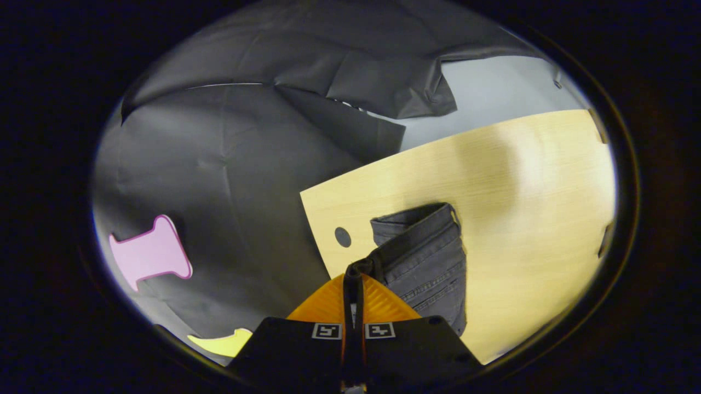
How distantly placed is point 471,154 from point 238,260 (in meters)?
0.508

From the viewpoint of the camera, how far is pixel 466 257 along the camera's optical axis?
0.715 ft

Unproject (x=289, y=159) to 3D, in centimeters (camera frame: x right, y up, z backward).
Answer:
(-17.9, 13.8, -46.9)

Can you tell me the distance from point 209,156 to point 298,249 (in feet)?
1.236

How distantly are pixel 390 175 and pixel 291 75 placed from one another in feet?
1.744

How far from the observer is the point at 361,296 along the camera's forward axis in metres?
0.098

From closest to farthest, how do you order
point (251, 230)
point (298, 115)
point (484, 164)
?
point (484, 164) < point (251, 230) < point (298, 115)

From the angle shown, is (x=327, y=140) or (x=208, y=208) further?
(x=327, y=140)

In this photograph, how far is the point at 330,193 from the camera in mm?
408

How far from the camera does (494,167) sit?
6.26 inches

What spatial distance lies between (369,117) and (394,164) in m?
0.677

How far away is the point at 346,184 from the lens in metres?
0.364

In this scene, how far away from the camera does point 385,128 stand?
908mm

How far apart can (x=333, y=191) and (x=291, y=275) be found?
0.939ft

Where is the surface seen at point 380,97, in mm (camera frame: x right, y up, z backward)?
(138, 575, -701)

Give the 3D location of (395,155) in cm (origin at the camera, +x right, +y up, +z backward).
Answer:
(6.8, 8.2, -26.0)

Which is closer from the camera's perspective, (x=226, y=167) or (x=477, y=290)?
(x=477, y=290)

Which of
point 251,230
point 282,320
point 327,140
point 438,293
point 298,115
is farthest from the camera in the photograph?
point 327,140

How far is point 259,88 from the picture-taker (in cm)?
38.7

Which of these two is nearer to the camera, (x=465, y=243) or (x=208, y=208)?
(x=465, y=243)

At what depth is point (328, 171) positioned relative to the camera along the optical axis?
0.553 meters

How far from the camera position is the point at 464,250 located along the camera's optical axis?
219 millimetres

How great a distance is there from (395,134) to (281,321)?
106.3cm
